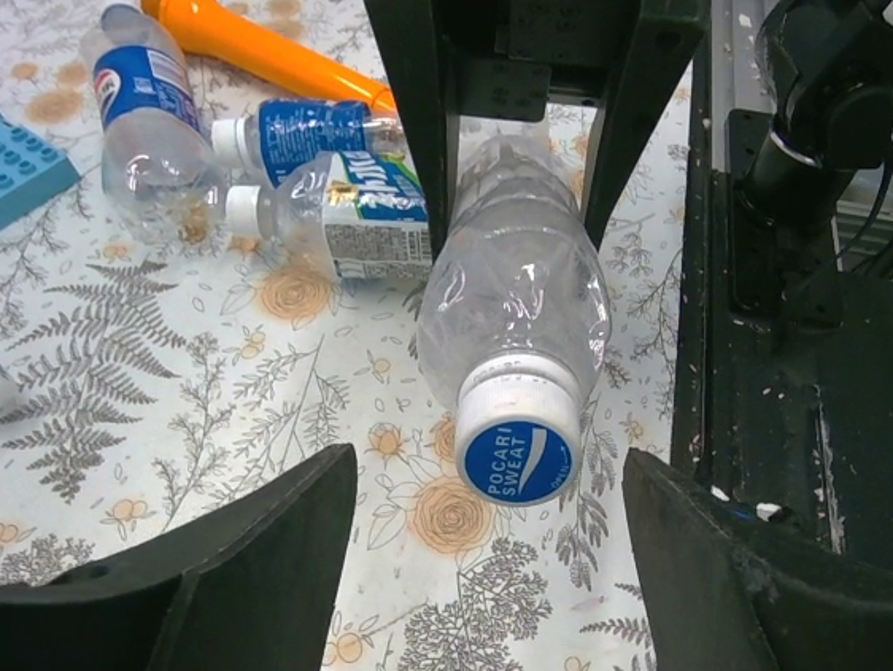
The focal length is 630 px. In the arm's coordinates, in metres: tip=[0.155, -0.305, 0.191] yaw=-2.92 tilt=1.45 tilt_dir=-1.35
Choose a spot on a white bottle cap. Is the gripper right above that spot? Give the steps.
White bottle cap: pixel (517, 420)
Where the gripper would land: (490, 462)
Error right in the image ≈ 0.005 m
Error up in the image ≈ 0.002 m
Image right, in the arm's axes = (cos(yaw), sin(yaw)) = (cos(-2.92), sin(-2.92)) = (-0.976, -0.220)
Image up, in the arm's axes = (-sin(yaw), cos(yaw)) = (0.220, -0.976)
Move = error right × image right + error up × image up = 0.005 × (-0.976, -0.220) + 0.002 × (0.220, -0.976) = (-0.004, -0.003) m
Target = tip + move = (0.155, -0.305) + (-0.004, -0.003) = (0.151, -0.308) m
Distance to move = √((-0.004)² + (-0.003)²) = 0.005 m
Lined up (within 0.02 m)? 0.005 < 0.02, so yes
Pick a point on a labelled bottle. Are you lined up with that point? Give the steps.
Labelled bottle: pixel (351, 207)
Where the gripper would land: (490, 462)
Error right in the image ≈ -0.074 m
Error up in the image ≈ 0.197 m
Image right, in the arm's axes = (cos(yaw), sin(yaw)) = (cos(-2.92), sin(-2.92)) = (-0.976, -0.220)
Image up, in the arm's axes = (-sin(yaw), cos(yaw)) = (0.220, -0.976)
Move = error right × image right + error up × image up = -0.074 × (-0.976, -0.220) + 0.197 × (0.220, -0.976) = (0.116, -0.176) m
Target = tip + move = (0.155, -0.305) + (0.116, -0.176) = (0.271, -0.481) m
Distance to move = √(0.116² + (-0.176)²) = 0.211 m
Lined up (within 0.02 m)? 0.211 ≥ 0.02, so no
